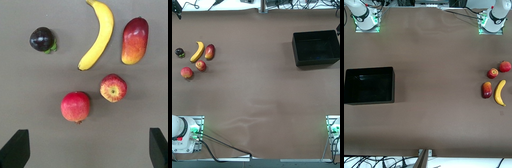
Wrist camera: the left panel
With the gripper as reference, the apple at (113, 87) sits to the right.
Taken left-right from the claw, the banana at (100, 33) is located 0.1 cm to the right.
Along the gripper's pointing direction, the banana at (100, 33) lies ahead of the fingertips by 35.9 cm.
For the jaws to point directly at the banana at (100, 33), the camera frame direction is up.
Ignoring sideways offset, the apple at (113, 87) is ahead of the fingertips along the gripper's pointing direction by 34.4 cm.
